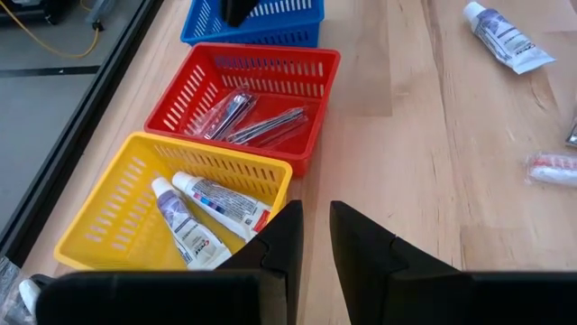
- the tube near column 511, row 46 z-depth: 27.3 cm
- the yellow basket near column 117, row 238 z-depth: 24.8 cm
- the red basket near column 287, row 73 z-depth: 28.7 cm
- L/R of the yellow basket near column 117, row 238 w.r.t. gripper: left
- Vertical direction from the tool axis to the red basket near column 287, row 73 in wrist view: up
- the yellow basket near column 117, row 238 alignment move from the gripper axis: left 15.9 cm, then down 8.8 cm
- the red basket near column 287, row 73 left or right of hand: left
